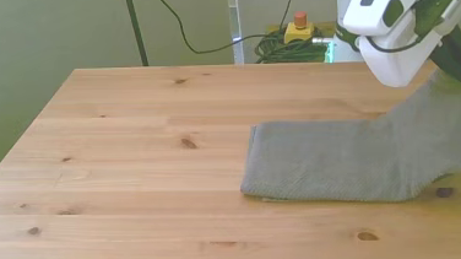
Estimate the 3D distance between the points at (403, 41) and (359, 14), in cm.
6.4
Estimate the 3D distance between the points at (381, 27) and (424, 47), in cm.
8.6
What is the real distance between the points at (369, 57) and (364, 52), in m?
0.009
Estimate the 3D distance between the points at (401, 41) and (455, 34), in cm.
9.7
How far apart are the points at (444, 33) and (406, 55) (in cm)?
7.7
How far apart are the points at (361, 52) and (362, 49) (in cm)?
0.6
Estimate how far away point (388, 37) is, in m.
0.546
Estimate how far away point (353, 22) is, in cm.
56.1
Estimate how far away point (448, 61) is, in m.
0.625
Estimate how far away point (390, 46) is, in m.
0.557
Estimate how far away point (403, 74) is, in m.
0.579
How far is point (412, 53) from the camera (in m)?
0.581
